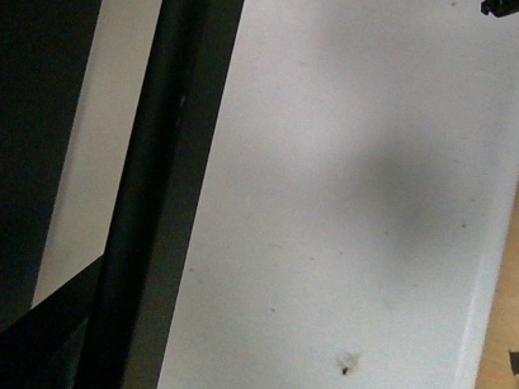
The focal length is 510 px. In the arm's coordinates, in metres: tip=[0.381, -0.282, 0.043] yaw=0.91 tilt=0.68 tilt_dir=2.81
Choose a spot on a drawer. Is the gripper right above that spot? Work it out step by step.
Drawer: pixel (383, 195)
Spot straight below the gripper: (394, 207)
Error right in the picture ≈ -0.004 m
Error up in the picture ≈ 0.006 m
Picture right, in the arm's axes = (cos(yaw), sin(yaw)) = (cos(0.91), sin(0.91)) = (0.614, 0.790)
Picture up, in the arm's axes = (-sin(yaw), cos(yaw)) = (-0.790, 0.614)
Move = error right × picture right + error up × picture up = -0.004 × (0.614, 0.790) + 0.006 × (-0.790, 0.614) = (-0.007, 0.001) m
New position = tip + move = (0.381, -0.282) + (-0.007, 0.001) = (0.374, -0.281) m
Distance to move = √((-0.007)² + 0.001²) = 0.007 m
Lined up (within 0.02 m)? 0.007 < 0.02, so yes
